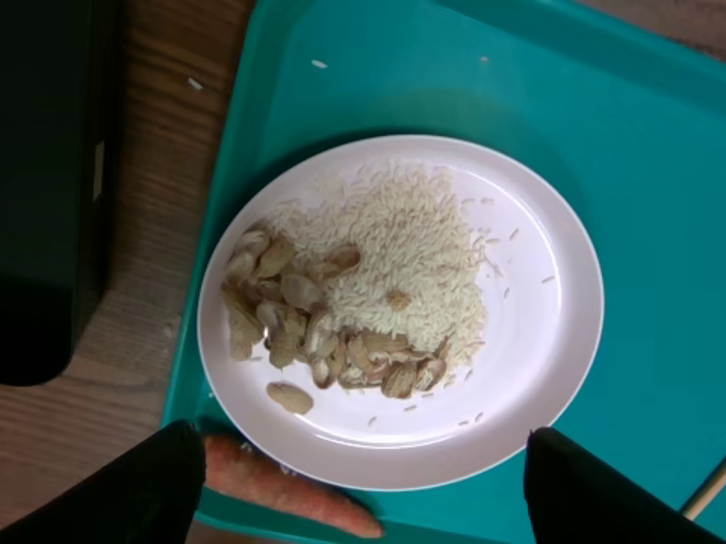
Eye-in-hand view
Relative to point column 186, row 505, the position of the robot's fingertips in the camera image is higher.
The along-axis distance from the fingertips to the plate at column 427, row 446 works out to 13.1 cm.
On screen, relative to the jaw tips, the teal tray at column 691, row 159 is higher.
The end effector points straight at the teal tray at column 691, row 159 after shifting 14.9 cm right and 2.1 cm up.
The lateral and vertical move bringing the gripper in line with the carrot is 6.1 cm left and 13.8 cm down.
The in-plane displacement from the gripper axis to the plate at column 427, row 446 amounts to 3.4 cm right and 13.4 cm down.
